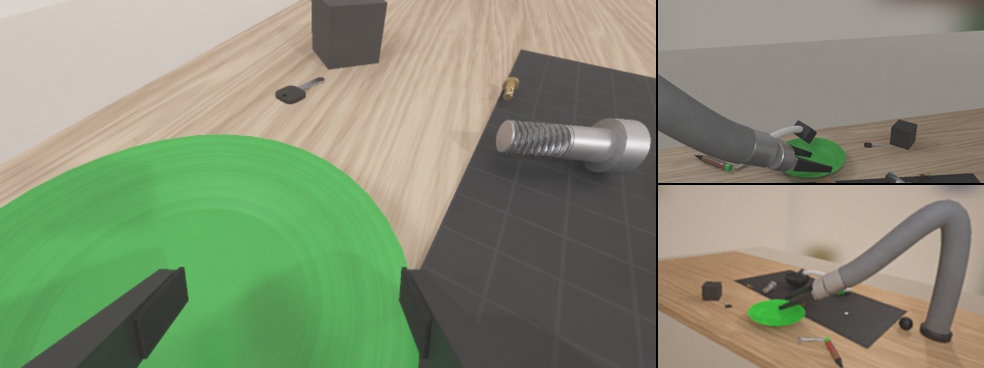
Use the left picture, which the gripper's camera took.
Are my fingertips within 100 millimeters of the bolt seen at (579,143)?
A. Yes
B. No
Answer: B.
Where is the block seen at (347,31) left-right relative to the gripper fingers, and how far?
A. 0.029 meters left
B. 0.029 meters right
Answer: B.
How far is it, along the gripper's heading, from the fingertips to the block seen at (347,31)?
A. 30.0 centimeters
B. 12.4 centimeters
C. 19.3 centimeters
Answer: C.
